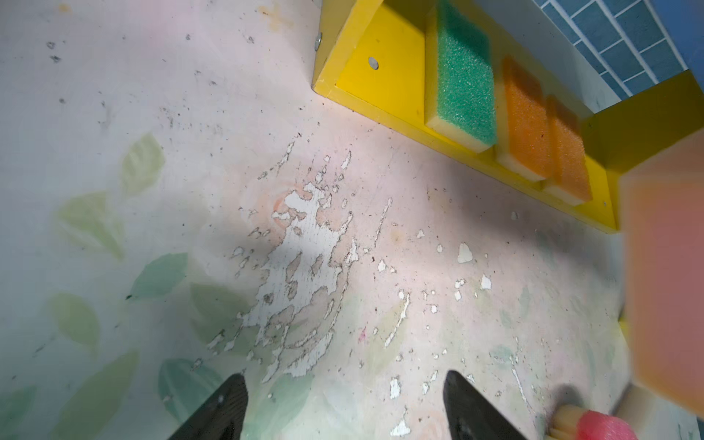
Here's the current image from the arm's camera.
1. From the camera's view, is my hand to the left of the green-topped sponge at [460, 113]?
yes
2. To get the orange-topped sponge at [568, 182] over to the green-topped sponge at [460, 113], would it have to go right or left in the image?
left
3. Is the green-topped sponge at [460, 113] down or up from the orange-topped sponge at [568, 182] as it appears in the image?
up
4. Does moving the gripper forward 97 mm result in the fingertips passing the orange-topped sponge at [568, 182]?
no
